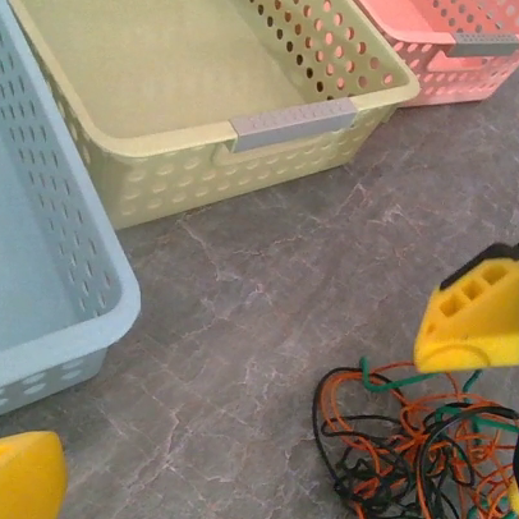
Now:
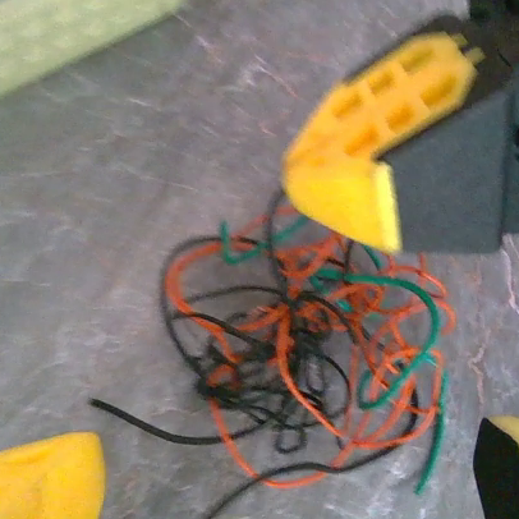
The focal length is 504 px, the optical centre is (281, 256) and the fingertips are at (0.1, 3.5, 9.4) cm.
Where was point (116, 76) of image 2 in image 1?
[302, 198]
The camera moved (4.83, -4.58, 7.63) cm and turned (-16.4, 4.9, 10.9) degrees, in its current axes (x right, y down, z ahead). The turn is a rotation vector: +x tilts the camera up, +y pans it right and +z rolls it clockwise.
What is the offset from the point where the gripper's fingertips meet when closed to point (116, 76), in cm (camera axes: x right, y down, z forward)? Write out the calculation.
Match in image 1: (302, 198)
Lens distortion: small
With the camera's turn undone = (302, 198) rotated by (16.4, -4.9, -10.9) degrees = (232, 44)
Disparity in x = 232 - 116 = 116 px
Pixels from centre = 232 - 281 = -49 px
Depth = (focal length * move right - pixels from centre * move ahead) / disparity = (504 * 4.83 - (-49) * 7.63) / 116 = (2434.32 - (-373.87)) / 116 = 2808.19 / 116 = 24.2 cm
Right of the camera = (x - centre x) * depth / focal length = (116 - 281) * 24.2 / 504 = -7.9 cm
Down from the camera = (y - centre y) * depth / focal length = (76 - 256) * 24.2 / 504 = -8.6 cm
Offset = (right, down, depth) - fingertips = (-7.9, -8.6, 24.2) - (0.1, 3.5, 9.4) = (-8.0, -12.1, 14.8) cm
Between the fingers? no
